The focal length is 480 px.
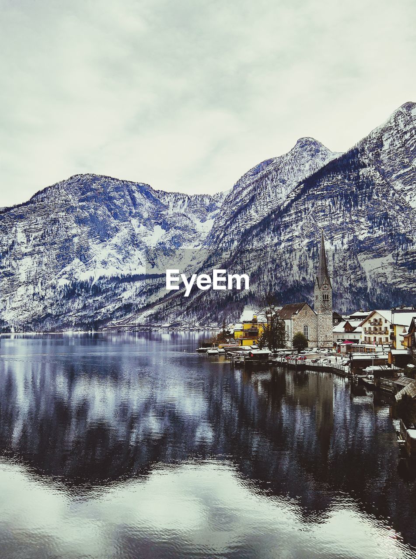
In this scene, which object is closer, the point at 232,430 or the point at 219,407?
the point at 232,430

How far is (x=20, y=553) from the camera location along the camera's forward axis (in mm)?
24375

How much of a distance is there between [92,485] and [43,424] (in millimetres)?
21525

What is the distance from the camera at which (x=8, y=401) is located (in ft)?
218

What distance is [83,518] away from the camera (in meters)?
27.9

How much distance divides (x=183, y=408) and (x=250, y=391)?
1689 cm

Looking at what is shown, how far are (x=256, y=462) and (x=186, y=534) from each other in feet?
40.5

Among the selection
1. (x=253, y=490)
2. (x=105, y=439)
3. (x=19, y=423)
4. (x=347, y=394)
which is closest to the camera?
(x=253, y=490)

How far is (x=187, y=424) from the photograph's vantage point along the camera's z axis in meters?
51.0

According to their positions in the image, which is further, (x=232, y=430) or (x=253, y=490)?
(x=232, y=430)

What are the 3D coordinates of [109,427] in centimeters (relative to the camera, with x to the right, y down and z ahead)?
(-1008, 1517, 4941)

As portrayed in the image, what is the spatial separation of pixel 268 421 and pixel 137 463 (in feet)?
63.6

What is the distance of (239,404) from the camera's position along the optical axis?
2493 inches

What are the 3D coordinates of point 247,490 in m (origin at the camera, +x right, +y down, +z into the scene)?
(2.61, 13.84, 31.58)

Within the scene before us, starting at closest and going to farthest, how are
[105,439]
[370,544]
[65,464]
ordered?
1. [370,544]
2. [65,464]
3. [105,439]

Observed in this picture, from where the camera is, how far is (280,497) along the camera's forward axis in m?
30.4

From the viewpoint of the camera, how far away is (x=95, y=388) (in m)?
78.1

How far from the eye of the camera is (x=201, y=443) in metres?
43.2

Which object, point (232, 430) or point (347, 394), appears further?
point (347, 394)

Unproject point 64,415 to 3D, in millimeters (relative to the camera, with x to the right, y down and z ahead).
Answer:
(-16958, 16005, 56844)

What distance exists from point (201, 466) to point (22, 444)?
17516 millimetres

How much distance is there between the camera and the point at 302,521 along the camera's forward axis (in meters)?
27.1

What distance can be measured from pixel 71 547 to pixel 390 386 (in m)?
55.2
